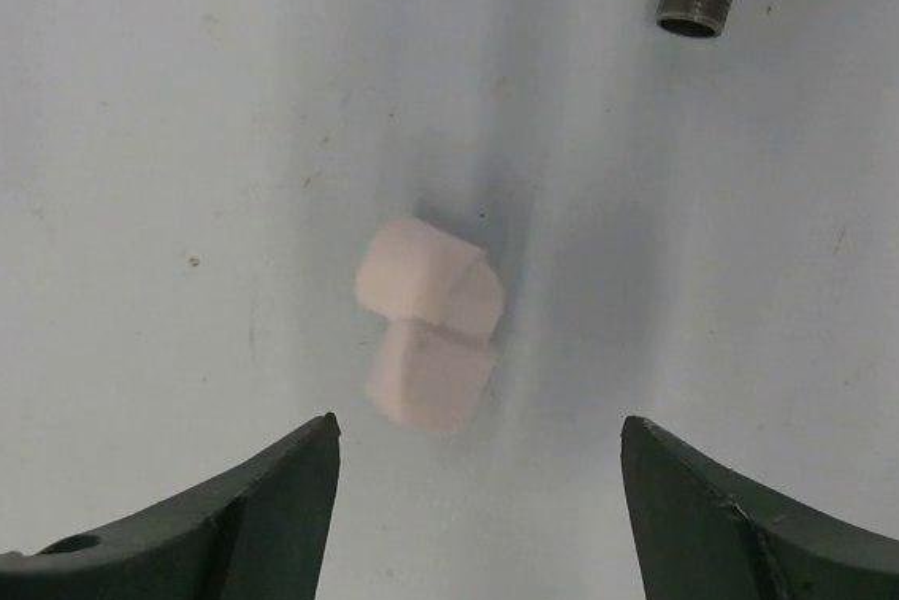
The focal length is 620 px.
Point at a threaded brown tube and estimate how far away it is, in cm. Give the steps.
Position in the image: (693, 7)
Edge pixels: (658, 6), (730, 6)
Size in the image = 730 - 658 = 72 px
Physical size: about 2.1 cm
Distance = focal length * physical size / size in the image = 620 * 2.1 / 72 = 18.1 cm
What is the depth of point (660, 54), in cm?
19.5
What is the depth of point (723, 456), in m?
0.216
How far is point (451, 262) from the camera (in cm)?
21.8
